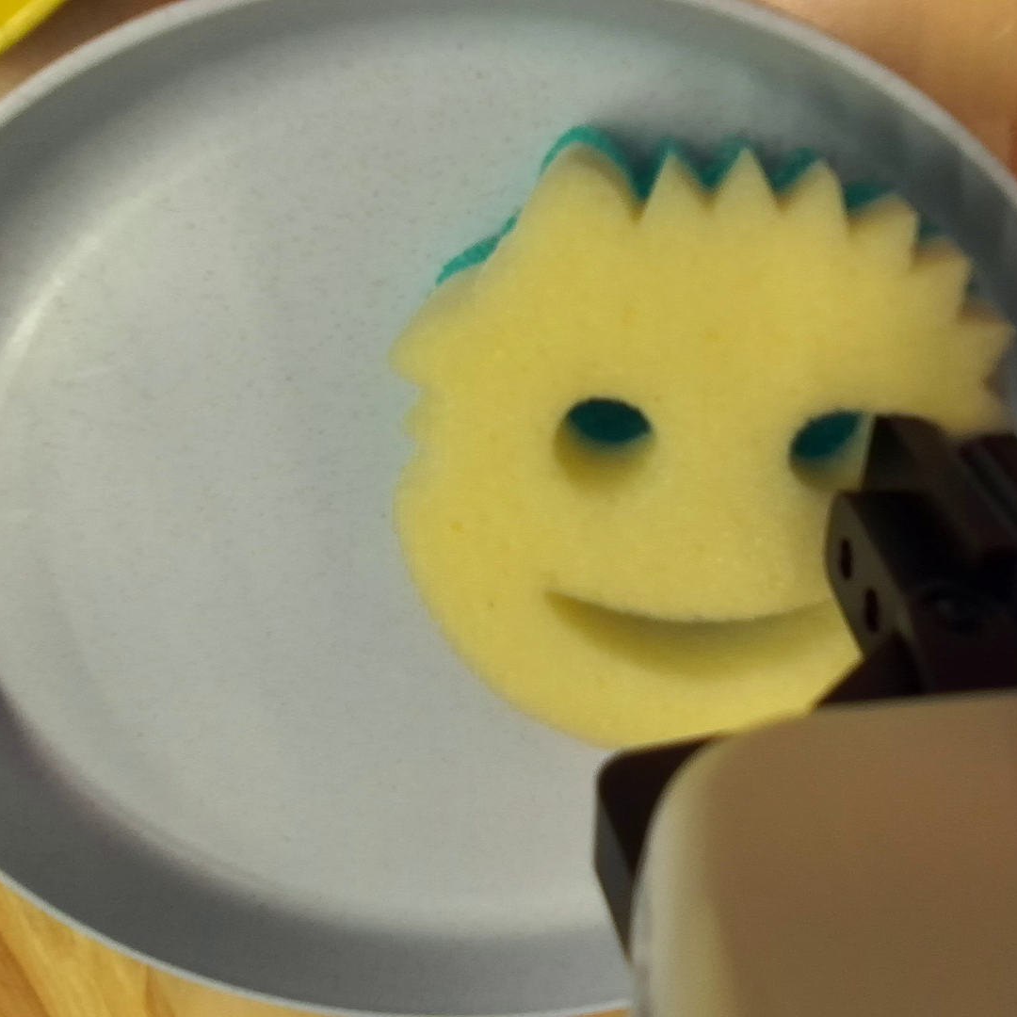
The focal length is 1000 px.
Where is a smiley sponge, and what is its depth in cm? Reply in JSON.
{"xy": [655, 351], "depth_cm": 14.3}
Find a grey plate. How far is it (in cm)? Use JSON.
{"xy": [172, 707], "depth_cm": 22.7}
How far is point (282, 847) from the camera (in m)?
0.25
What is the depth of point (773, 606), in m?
0.16
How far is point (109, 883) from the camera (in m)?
0.24
